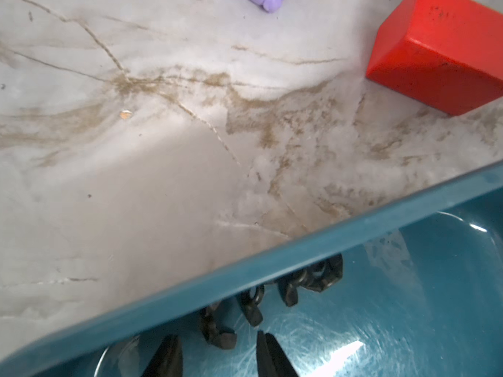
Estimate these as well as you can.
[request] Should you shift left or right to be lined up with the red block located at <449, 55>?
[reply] right
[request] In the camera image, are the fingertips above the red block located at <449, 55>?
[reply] no
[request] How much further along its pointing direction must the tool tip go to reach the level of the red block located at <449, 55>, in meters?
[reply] 0.056
